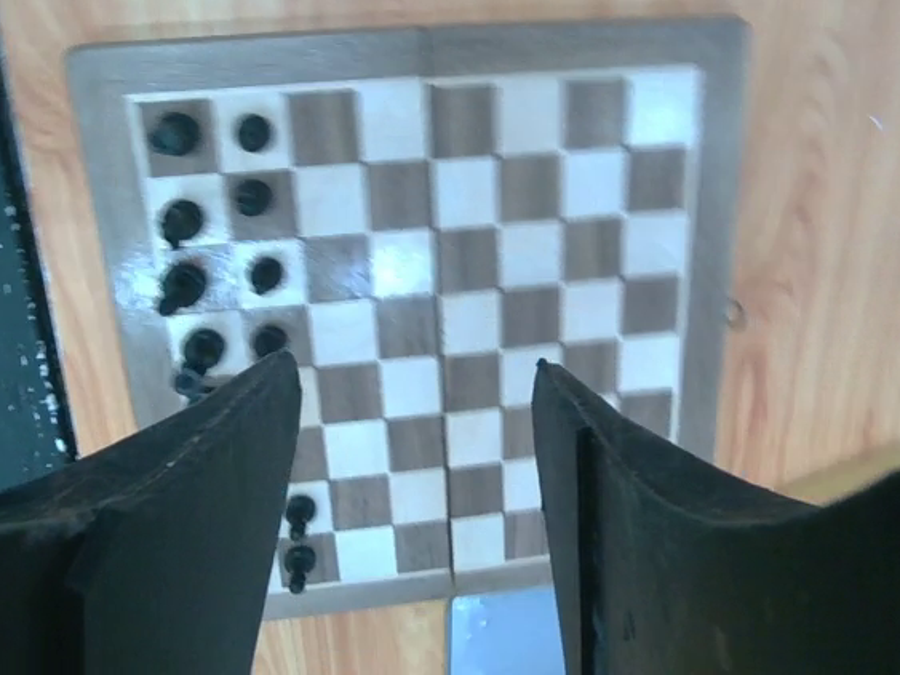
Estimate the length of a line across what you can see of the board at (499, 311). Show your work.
Actual span ≈ 28.2 cm
Edges: (125, 335), (722, 298)
Apparent span = sqrt((722 - 125)^2 + (335 - 298)^2) = 598 px
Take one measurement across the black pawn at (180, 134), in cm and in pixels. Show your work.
Actual span ≈ 2.1 cm
Edges: (147, 134), (200, 134)
Apparent span = 200 - 147 = 53 px
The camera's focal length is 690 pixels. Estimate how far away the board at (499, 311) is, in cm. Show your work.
Depth = focal length * actual span / apparent span = 690 * 28.2 / 598 = 32.5 cm
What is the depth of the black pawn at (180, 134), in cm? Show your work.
Depth = focal length * actual span / apparent span = 690 * 2.1 / 53 = 27.3 cm
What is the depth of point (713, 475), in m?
0.079
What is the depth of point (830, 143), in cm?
34.6
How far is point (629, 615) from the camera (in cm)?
7.4
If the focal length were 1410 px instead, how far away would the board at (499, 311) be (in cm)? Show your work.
Depth = focal length * actual span / apparent span = 1410 * 28.2 / 598 = 66.5 cm
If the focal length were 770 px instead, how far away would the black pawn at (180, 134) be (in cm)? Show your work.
Depth = focal length * actual span / apparent span = 770 * 2.1 / 53 = 30.5 cm
